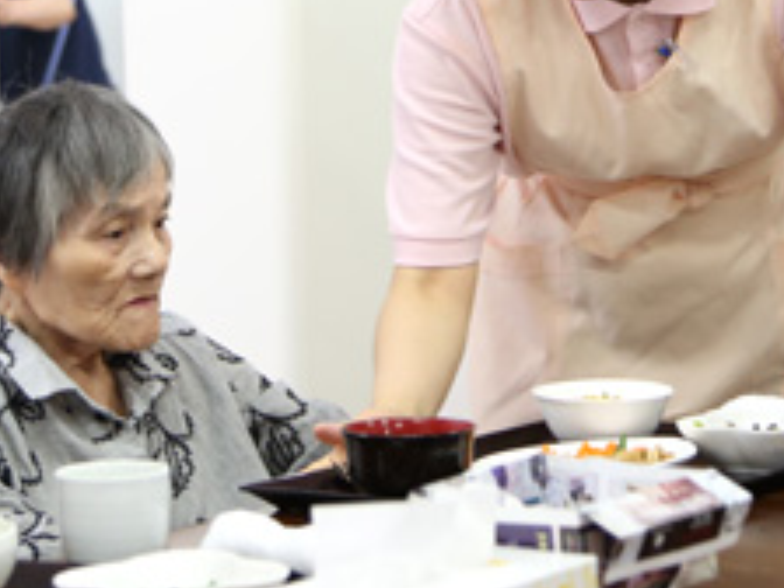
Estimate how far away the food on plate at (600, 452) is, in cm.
196.9
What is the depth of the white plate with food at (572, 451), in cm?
198.0
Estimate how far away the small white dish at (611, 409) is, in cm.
211.5
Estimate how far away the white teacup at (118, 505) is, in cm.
169.9
